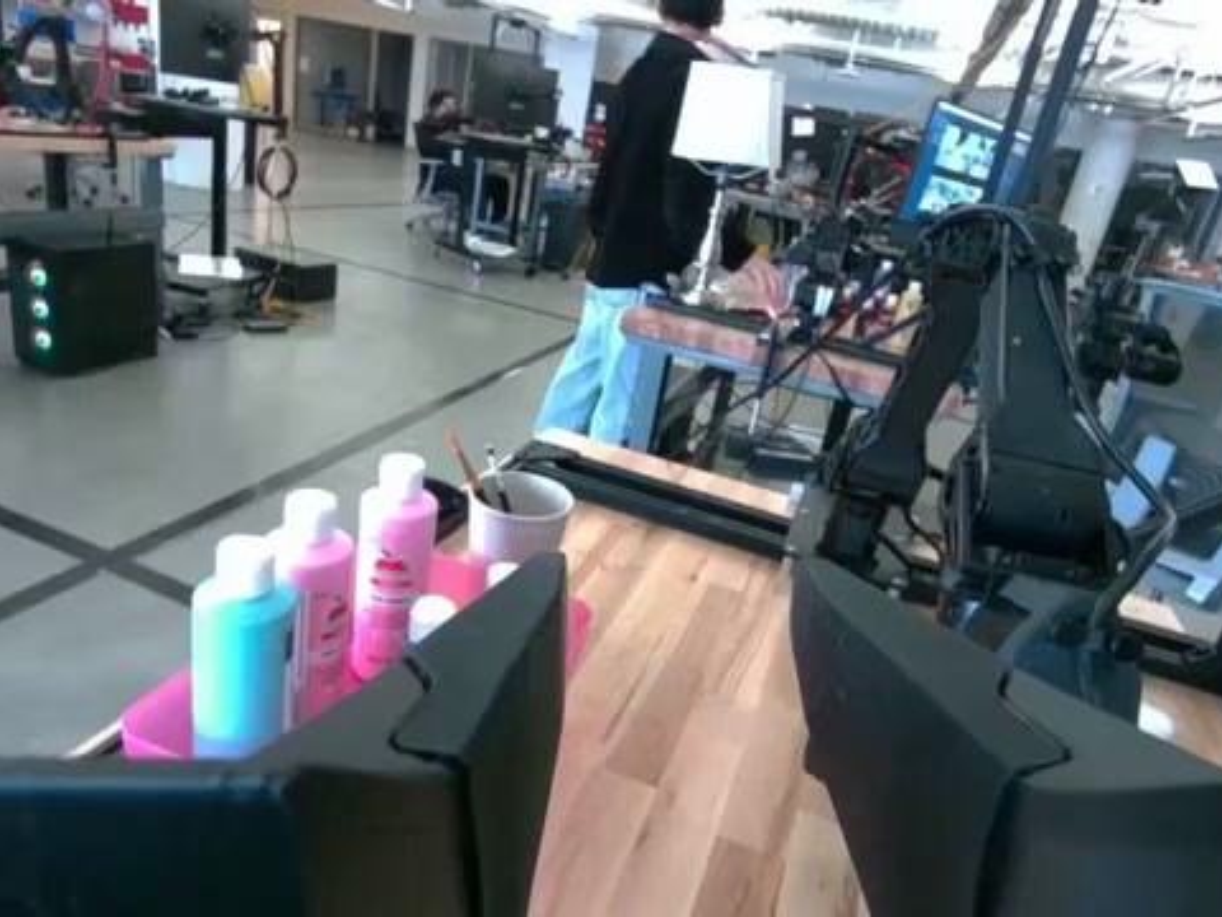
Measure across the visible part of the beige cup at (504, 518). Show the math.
Actual size ≈ 7.4 cm
Opposite edges: (469, 518), (566, 518)
Size in pixels = 566 - 469 = 97 px
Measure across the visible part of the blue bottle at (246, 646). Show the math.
Actual size ≈ 4.7 cm
Opposite edges: (192, 646), (291, 646)
Size in pixels = 291 - 192 = 99 px
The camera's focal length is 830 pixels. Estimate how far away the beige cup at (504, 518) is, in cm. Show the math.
Distance from the camera = focal length × actual size / size in pixels = 830 × 7.4 / 97 = 63.3 cm
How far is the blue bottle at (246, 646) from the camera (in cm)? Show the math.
Distance from the camera = focal length × actual size / size in pixels = 830 × 4.7 / 99 = 39.4 cm
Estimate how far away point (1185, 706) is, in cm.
73.8
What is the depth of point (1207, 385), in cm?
185.8
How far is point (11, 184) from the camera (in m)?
3.367
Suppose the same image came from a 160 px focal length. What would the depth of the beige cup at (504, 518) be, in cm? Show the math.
Distance from the camera = focal length × actual size / size in pixels = 160 × 7.4 / 97 = 12.2 cm
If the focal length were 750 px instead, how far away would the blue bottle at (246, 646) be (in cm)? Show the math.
Distance from the camera = focal length × actual size / size in pixels = 750 × 4.7 / 99 = 35.6 cm
